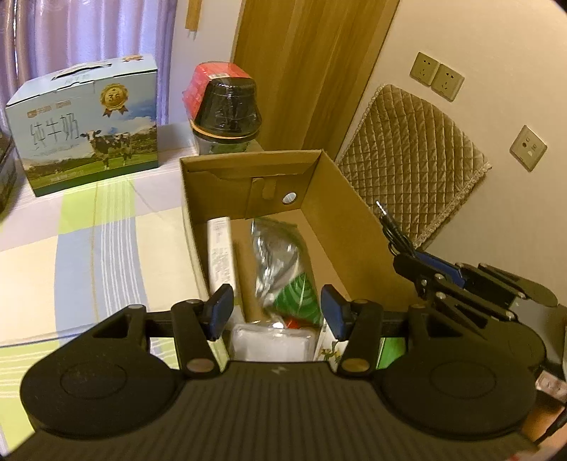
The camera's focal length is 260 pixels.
- In three-dimensional space, how far apart are the point at (141, 94) and the point at (448, 204)? A rough figure will do. Tell me briefly.
- roughly 73 centimeters
- In three-dimensional space, how far apart are the point at (433, 131) and the point at (171, 227)? A rough figure will do. Tell me briefly.
- roughly 68 centimeters
- In three-dimensional space, how far apart are the point at (337, 88) and the point at (297, 323)? A rough figure will do. Tell me briefly.
- roughly 74 centimeters
- Can you tell how far the point at (171, 227) is from the camera? A rough figure will do. Tell me briefly.
- Roughly 39 centimeters from the viewpoint.
- Could you estimate how far the point at (337, 88) is from the camera? A rough figure will do. Tell me briefly.
- 76 centimeters from the camera.
- Quick one: the point at (141, 94) nearer the lens than the point at (297, 305)? Answer yes or no.
- no
- Identify whichever of the point at (448, 204) and the point at (297, 323) lies farther from the camera. Tell me briefly.
- Looks like the point at (448, 204).
- Let me know the depth of the point at (433, 131). A rough figure will do. Tell me briefly.
- The camera is 60 centimeters from the point at (433, 131).
